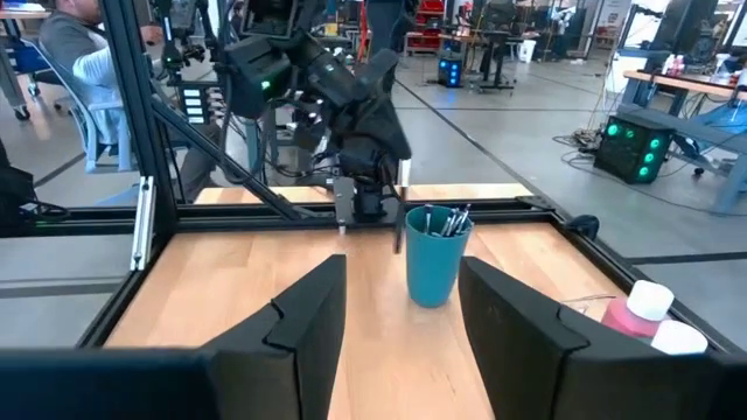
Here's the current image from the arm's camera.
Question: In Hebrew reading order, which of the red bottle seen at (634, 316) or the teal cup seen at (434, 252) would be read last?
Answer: the teal cup

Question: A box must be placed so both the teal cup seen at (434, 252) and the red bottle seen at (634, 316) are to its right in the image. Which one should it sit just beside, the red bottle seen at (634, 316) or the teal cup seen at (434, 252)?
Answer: the teal cup

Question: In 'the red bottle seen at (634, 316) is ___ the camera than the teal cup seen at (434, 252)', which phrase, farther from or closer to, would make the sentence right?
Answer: closer to

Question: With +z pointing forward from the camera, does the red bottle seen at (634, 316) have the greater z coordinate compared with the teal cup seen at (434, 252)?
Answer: no

